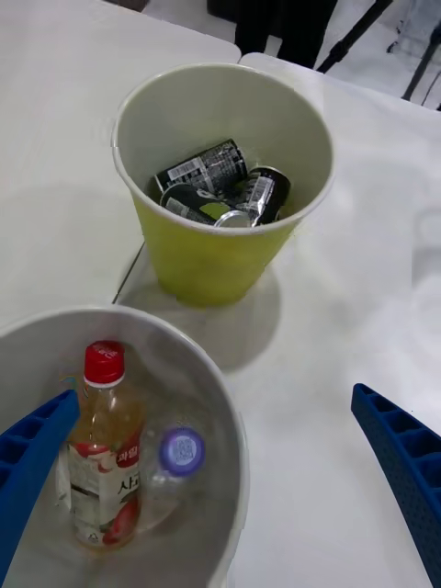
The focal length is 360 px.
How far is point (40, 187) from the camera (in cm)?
55.4
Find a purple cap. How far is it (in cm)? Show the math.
Location: (180, 450)
Edge pixels: (159, 452), (204, 452)
Span in the image = 204 − 159 = 45 px
Real span ≈ 3.0 cm
Depth = focal length × real span / span in the image = 360 × 3.0 / 45 = 24.0 cm
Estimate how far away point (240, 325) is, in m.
0.498
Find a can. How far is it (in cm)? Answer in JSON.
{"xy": [231, 218], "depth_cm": 33.0}
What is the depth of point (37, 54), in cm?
67.2
